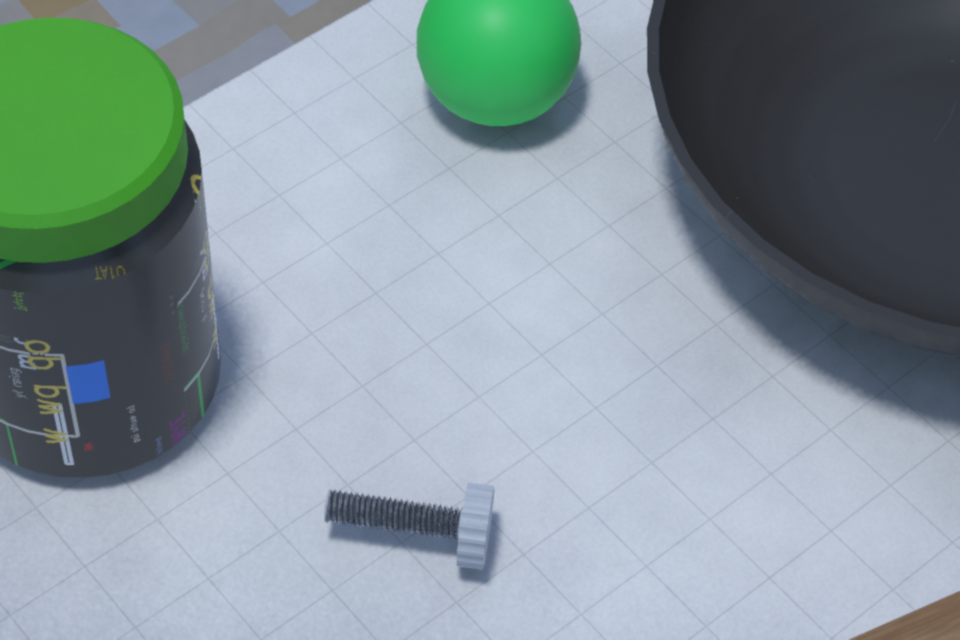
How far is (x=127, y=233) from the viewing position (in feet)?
1.508

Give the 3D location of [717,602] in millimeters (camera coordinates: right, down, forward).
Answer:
(54, 64, 511)

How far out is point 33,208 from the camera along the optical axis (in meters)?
0.448

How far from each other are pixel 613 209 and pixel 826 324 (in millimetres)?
63

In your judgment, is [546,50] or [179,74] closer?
[546,50]

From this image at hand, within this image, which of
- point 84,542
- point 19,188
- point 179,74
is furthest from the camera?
point 179,74

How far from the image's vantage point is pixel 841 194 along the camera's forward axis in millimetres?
578

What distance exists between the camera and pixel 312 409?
538mm

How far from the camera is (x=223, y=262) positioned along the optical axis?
0.563 m

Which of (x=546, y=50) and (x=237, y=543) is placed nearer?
(x=237, y=543)

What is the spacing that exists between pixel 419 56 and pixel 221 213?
0.065 m

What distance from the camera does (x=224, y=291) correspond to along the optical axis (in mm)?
558

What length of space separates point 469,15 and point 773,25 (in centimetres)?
8.9

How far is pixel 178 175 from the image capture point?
1.532ft

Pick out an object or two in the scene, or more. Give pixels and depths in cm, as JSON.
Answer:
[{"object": "bolt", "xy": [423, 518], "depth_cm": 50.6}]

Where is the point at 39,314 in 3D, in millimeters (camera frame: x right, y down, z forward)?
(-91, -1, 466)

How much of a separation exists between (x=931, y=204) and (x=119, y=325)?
0.220 meters

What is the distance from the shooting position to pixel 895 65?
60.5 cm
